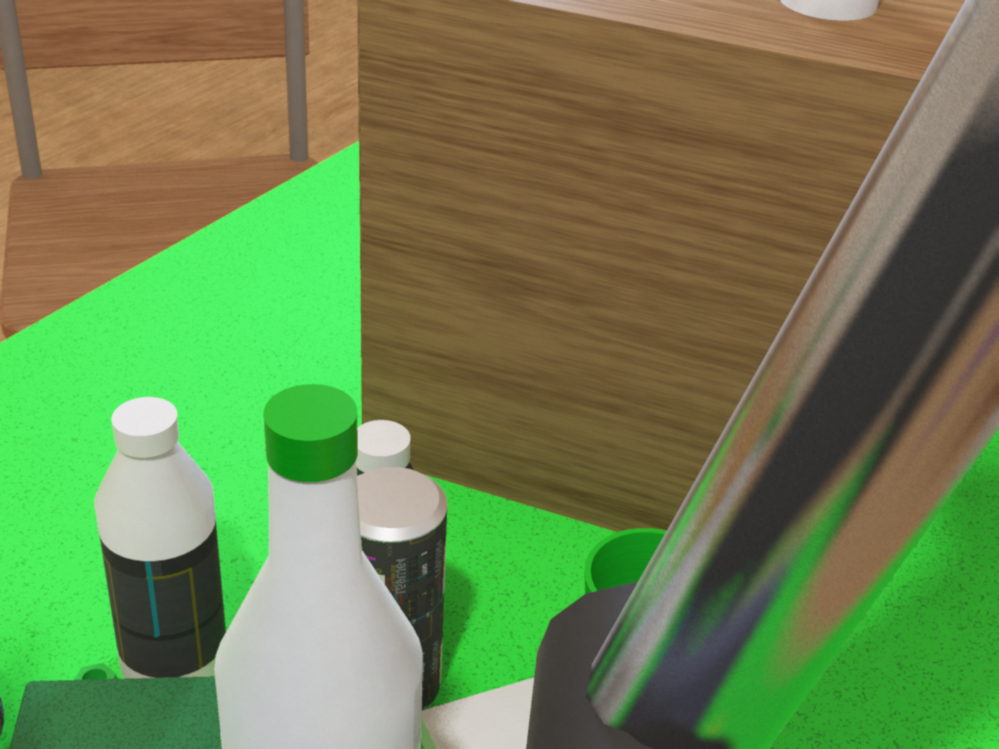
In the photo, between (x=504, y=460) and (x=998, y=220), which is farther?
(x=504, y=460)

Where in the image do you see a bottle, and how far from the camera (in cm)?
(160, 548), 67.4 cm

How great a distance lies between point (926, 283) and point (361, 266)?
0.50m

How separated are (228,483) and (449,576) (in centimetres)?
15.9

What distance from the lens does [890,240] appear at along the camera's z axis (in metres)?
0.36

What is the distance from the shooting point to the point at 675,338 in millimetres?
766

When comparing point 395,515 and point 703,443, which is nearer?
point 395,515

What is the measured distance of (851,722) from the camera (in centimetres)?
74.4

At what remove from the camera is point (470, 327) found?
81.5 cm

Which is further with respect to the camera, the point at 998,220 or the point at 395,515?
the point at 395,515

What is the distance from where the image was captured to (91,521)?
0.84m

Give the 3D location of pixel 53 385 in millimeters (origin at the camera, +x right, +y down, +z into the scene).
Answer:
(-303, 8, 950)

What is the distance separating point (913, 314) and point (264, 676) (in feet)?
0.83

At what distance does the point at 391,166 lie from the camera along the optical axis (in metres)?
0.78

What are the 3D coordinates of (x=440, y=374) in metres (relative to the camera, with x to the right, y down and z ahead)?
(-0.035, 0.000, 0.843)

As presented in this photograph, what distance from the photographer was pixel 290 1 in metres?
1.92

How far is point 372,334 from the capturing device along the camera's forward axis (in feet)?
2.78

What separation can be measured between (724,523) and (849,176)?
0.31m
